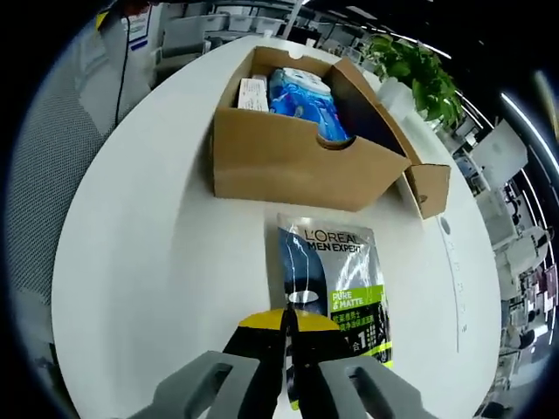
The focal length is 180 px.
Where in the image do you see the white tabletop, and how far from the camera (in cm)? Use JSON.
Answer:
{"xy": [149, 263], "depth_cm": 11.4}

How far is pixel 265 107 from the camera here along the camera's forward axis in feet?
0.45

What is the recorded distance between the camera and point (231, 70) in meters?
0.31

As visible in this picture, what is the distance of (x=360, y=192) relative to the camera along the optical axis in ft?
0.54

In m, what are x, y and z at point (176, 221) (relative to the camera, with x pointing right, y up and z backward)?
(-0.095, 0.002, -0.137)

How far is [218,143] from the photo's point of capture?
10.3cm

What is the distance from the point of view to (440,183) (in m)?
0.14

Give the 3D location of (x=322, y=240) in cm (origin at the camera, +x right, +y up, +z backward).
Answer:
(3.0, -1.4, -16.0)

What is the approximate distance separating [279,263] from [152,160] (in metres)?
0.17

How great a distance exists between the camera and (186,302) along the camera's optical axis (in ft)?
0.37

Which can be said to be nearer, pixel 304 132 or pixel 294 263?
pixel 304 132

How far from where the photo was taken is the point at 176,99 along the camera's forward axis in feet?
0.69

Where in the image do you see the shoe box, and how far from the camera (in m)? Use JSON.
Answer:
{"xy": [287, 167], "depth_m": 0.130}

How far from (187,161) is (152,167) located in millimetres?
41

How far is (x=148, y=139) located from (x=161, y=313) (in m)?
0.20

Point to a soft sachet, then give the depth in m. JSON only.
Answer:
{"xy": [331, 293], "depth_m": 0.141}

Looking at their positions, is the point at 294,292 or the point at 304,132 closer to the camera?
the point at 304,132

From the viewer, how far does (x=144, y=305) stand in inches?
3.89

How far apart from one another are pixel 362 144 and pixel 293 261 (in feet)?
0.34

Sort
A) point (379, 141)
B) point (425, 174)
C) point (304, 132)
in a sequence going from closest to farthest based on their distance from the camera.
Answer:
point (304, 132)
point (425, 174)
point (379, 141)
